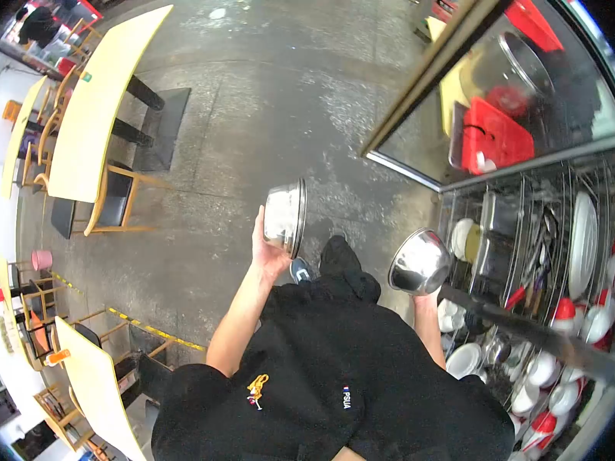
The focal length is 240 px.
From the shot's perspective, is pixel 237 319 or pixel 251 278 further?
pixel 251 278

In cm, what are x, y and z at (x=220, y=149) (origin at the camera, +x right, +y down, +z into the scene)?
(-57.5, -54.6, 143.9)

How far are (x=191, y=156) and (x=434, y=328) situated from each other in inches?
65.33

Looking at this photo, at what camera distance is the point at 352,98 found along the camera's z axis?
4.709 ft

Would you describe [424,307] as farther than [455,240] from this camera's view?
No

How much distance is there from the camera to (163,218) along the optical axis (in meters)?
1.397

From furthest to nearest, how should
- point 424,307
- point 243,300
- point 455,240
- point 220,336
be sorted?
point 455,240 > point 424,307 > point 243,300 > point 220,336

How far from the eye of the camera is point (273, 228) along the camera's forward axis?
41.2 cm

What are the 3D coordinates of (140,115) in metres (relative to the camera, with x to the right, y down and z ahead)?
(-1.367, -0.965, 1.412)

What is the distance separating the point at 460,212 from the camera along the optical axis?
1241 millimetres

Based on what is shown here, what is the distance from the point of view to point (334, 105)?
1.425 m

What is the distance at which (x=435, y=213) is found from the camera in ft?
4.642

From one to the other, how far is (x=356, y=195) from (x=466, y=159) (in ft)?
2.371

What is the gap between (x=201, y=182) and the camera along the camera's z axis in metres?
1.432

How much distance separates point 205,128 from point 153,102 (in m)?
0.577

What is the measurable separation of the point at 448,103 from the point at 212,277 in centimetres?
177.7

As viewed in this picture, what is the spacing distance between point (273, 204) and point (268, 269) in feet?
0.457

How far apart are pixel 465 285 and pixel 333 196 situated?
40.54 inches

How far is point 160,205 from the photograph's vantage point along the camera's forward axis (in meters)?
1.382

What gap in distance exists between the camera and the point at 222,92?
56.19 inches

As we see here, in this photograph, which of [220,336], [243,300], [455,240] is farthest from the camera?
[455,240]

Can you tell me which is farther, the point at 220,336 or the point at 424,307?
the point at 424,307

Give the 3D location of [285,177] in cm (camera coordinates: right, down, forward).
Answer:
(-13.1, -32.1, 141.2)
